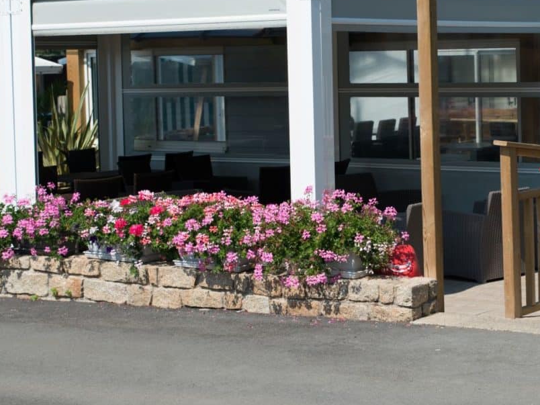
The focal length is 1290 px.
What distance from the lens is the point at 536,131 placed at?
1335 centimetres

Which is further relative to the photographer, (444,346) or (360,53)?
(360,53)

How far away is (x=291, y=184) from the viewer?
9.07 meters

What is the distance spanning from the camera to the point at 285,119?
1504cm

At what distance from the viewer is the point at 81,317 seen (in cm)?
936

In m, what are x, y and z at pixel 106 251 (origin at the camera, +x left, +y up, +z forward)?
(1.19, -0.35, 9.76)

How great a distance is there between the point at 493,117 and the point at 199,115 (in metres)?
4.03

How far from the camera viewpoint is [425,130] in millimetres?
8699

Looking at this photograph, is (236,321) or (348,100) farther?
(348,100)

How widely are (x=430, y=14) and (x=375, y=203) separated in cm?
136

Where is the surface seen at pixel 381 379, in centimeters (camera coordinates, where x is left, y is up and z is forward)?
(-60, -96, 708)

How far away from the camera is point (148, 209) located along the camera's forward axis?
31.0 feet

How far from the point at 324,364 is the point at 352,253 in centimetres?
128

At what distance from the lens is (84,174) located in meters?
14.6

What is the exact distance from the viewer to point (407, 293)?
8.41 meters

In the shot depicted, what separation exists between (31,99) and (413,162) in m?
4.78

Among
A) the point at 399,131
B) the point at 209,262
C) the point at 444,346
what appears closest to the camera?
the point at 444,346

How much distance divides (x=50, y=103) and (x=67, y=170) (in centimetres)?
1706

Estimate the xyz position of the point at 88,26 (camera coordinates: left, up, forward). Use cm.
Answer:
(145, 142, 1054)

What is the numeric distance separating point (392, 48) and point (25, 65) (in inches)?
183

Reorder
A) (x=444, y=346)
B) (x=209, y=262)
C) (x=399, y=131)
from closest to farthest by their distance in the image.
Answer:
(x=444, y=346), (x=209, y=262), (x=399, y=131)

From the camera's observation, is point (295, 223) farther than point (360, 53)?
No

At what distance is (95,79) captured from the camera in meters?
16.8
